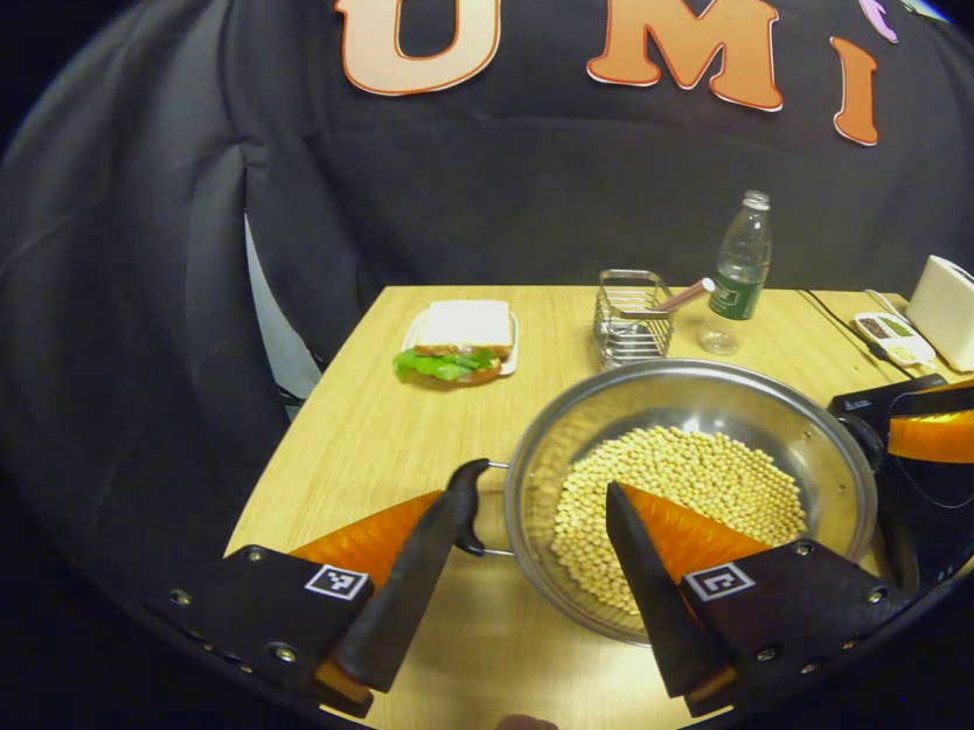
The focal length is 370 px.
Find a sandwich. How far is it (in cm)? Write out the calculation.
Position in the image: (463, 340)
Opposite edges: (414, 342), (512, 342)
Apparent size = 512 - 414 = 98 px
True size ≈ 10.4 cm
Distance from the camera = focal length · true size / apparent size = 370 · 10.4 / 98 = 39.3 cm
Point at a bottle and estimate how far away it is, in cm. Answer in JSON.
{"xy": [743, 261], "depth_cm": 37.6}
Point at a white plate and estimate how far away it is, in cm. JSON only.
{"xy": [505, 372], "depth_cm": 40.3}
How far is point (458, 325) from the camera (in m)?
0.417
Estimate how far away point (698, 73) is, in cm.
43.5
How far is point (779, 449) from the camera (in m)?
0.258
